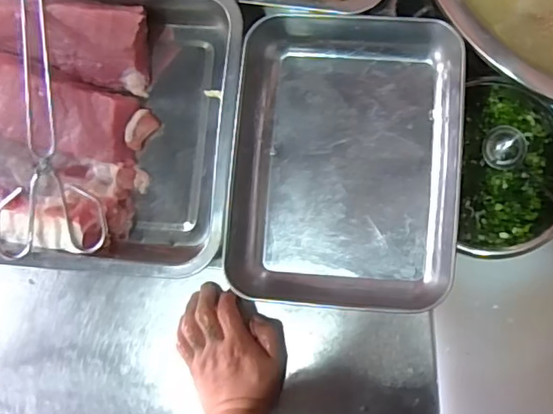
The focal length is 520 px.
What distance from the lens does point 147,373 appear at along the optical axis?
0.666 meters

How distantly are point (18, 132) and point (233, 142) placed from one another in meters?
0.208

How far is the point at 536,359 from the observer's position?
22.24 inches

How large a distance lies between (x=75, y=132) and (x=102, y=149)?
0.028 meters

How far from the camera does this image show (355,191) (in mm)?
480

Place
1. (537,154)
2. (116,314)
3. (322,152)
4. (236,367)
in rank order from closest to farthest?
(322,152) < (537,154) < (236,367) < (116,314)

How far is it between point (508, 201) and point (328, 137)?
8.50 inches

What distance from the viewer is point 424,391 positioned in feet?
1.951

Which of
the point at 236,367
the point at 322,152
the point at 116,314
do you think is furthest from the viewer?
the point at 116,314

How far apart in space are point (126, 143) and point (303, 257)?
0.643 ft

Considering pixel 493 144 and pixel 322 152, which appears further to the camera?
pixel 493 144

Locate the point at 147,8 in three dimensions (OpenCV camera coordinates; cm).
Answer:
(-11.8, -18.8, 51.3)

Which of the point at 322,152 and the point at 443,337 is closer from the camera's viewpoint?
the point at 322,152

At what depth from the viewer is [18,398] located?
694 mm

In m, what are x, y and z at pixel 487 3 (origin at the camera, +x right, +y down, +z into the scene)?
(0.189, -0.183, 0.439)

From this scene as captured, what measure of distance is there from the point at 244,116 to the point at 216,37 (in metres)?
0.095

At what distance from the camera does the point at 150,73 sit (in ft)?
1.736

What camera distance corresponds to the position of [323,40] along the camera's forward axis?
1.605 feet

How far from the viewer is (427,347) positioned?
599mm

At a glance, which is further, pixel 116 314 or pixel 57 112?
pixel 116 314

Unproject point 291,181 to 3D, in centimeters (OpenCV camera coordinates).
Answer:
(1.6, -2.5, 49.5)

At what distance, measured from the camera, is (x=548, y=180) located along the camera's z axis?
0.536 meters

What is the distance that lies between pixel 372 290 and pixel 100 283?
36.9cm
